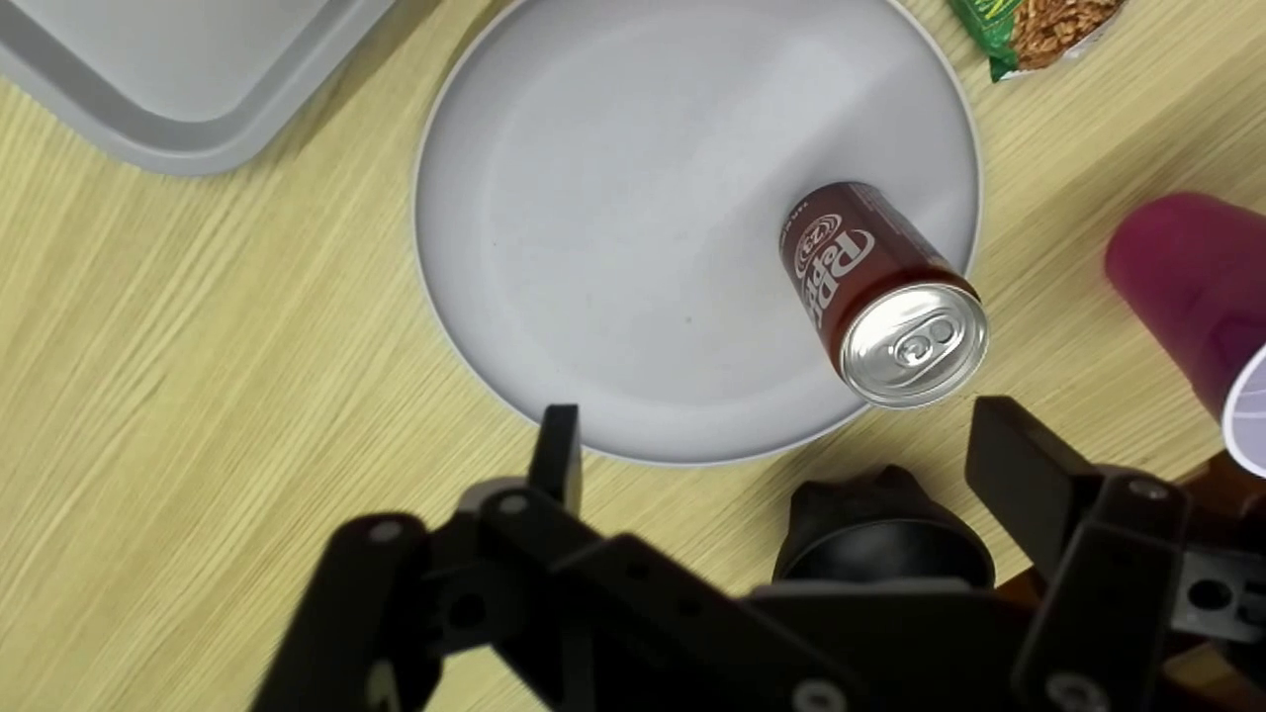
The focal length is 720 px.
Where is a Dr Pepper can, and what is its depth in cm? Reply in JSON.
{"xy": [894, 310], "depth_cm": 25.2}
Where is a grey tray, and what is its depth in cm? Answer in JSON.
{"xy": [178, 77], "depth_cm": 31.4}
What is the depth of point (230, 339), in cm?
38.9
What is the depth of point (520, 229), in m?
0.35
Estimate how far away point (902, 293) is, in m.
0.25
